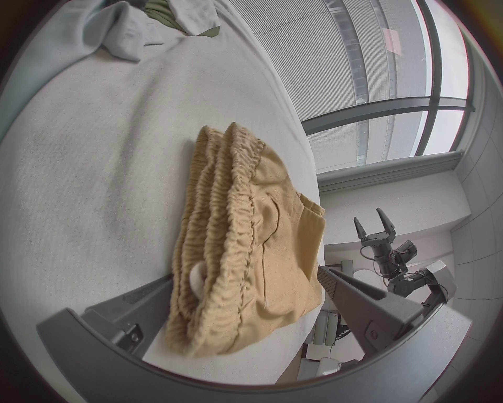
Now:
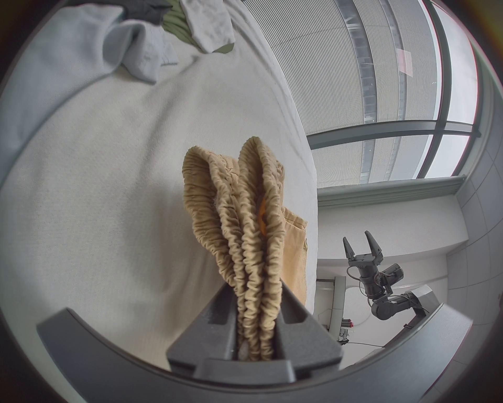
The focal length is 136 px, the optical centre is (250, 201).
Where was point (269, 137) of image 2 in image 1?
[266, 120]
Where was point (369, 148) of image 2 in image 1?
[364, 130]
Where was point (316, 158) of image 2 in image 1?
[313, 143]
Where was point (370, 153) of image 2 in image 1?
[365, 135]
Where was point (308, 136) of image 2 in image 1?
[302, 122]
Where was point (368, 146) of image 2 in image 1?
[362, 128]
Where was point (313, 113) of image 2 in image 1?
[305, 98]
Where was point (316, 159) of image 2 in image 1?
[312, 144]
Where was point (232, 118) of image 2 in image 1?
[226, 97]
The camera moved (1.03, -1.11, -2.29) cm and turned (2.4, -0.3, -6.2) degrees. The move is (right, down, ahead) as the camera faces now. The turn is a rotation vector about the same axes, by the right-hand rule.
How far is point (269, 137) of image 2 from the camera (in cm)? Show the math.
In image 1: (266, 120)
Lens distortion: too large to triangulate
Depth: about 28.9 cm
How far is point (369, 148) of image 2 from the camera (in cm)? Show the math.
In image 1: (364, 130)
Lens distortion: too large to triangulate
Depth: about 106.0 cm
